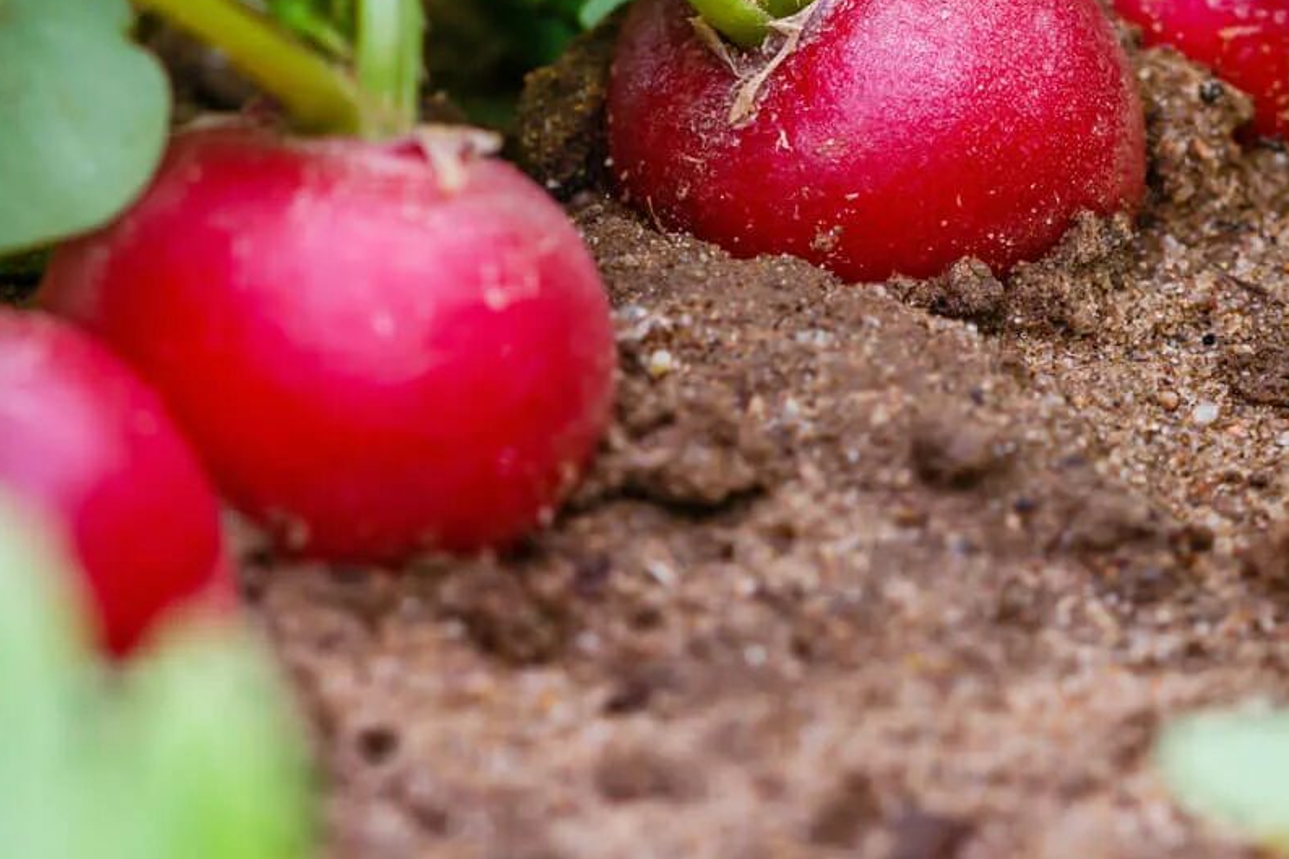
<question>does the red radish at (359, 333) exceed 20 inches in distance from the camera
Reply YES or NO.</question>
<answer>NO.</answer>
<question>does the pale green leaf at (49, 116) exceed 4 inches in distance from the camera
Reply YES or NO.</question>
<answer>YES.</answer>
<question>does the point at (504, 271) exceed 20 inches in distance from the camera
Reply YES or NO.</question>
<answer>NO.</answer>
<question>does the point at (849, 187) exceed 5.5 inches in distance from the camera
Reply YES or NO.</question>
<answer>YES.</answer>
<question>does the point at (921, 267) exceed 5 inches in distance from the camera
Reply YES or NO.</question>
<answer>YES.</answer>
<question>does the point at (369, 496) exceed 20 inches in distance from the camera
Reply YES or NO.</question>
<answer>NO.</answer>
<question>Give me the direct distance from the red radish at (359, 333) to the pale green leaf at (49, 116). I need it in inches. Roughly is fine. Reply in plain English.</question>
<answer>The red radish at (359, 333) and the pale green leaf at (49, 116) sit about 1 inch from each other.</answer>
